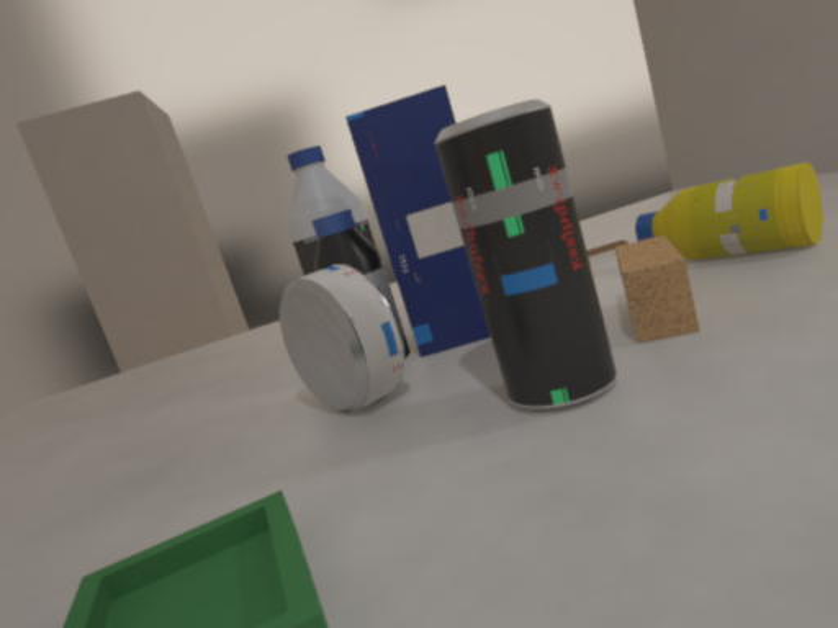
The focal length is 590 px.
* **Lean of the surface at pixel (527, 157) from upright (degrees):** 0
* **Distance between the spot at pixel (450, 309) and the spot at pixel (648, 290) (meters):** 0.14
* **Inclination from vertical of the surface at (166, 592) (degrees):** 90
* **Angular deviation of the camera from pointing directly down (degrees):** 79
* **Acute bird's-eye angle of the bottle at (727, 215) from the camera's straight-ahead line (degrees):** 43
